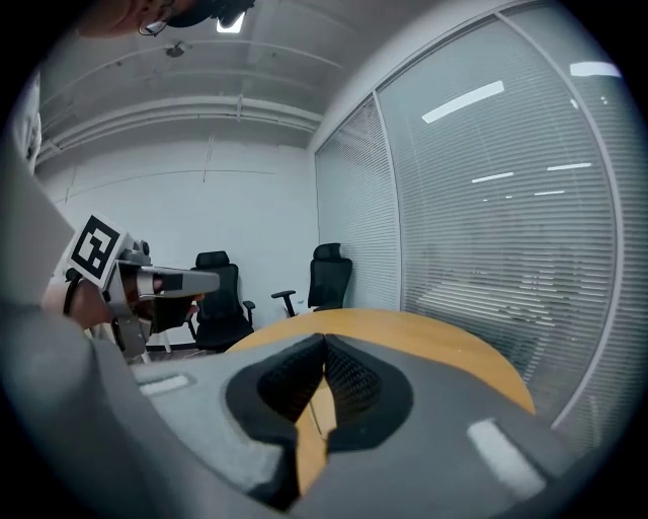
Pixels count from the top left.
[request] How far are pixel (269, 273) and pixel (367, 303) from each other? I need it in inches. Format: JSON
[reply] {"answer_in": 48.4}
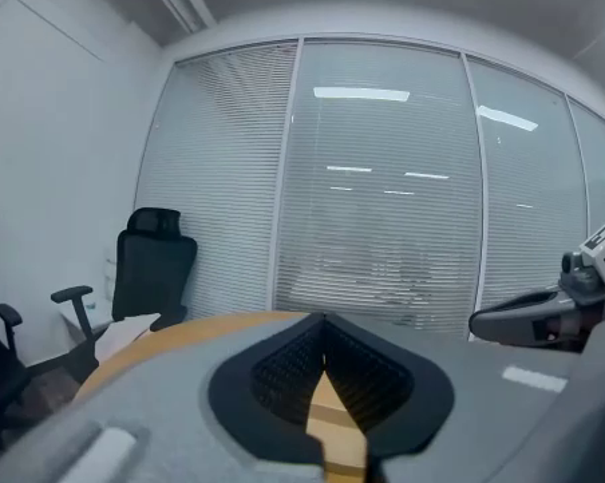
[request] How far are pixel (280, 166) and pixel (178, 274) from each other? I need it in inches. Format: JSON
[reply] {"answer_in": 32.4}
